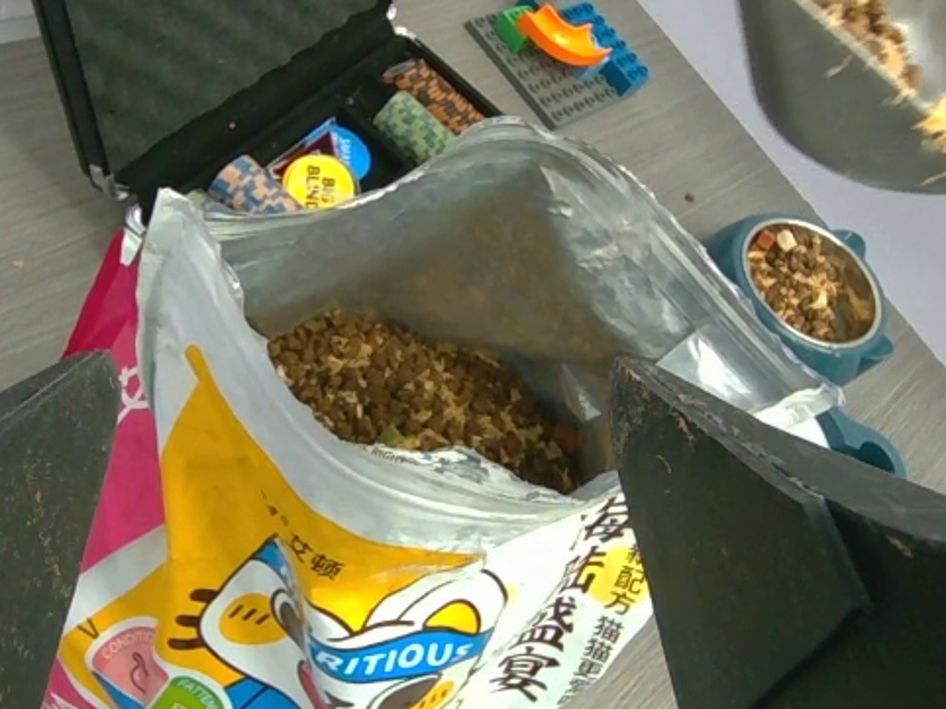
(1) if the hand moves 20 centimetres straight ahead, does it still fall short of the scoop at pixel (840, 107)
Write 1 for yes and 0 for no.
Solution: 0
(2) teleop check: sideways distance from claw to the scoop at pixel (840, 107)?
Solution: right 10.8 centimetres
